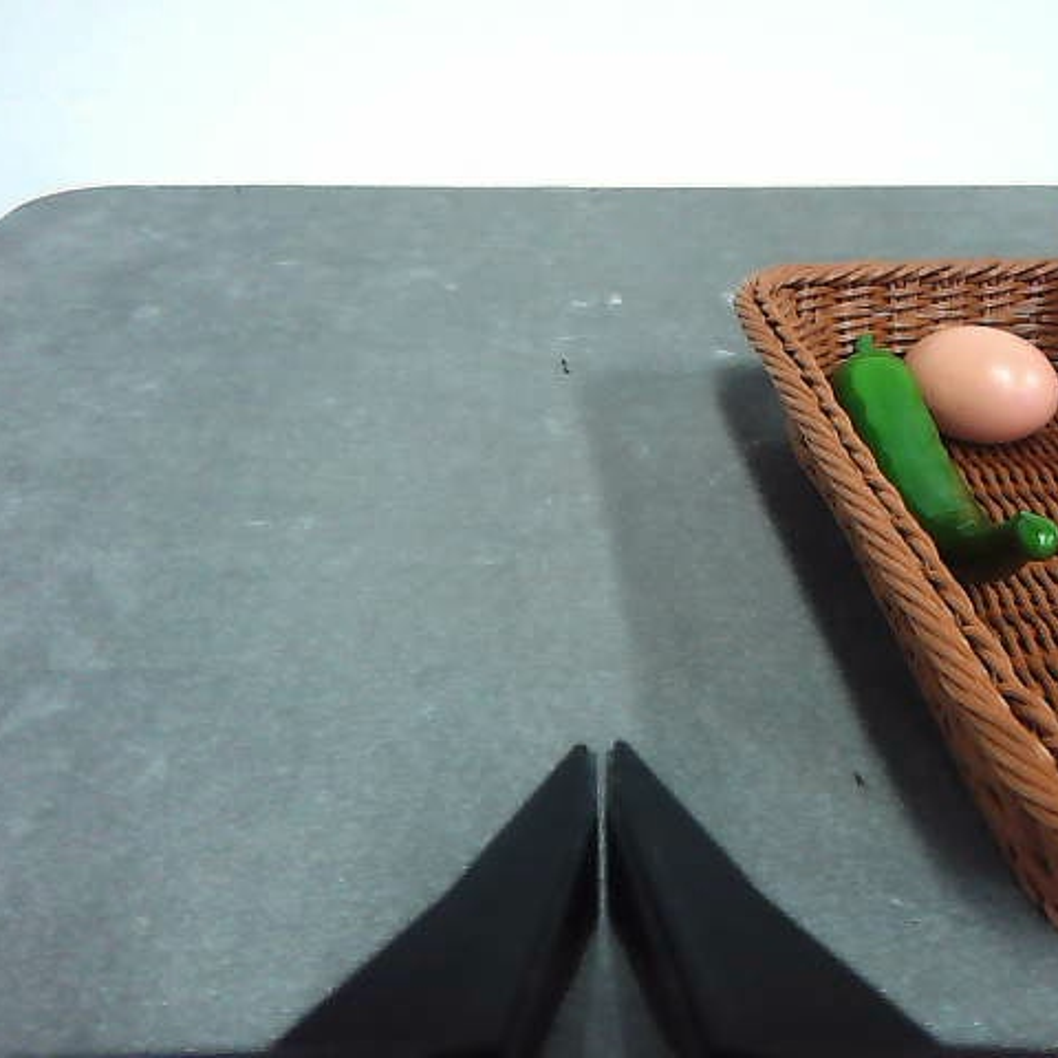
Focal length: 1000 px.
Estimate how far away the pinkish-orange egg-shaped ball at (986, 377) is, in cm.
37.8
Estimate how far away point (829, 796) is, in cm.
26.3
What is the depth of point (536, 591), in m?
0.329
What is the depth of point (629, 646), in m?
0.309
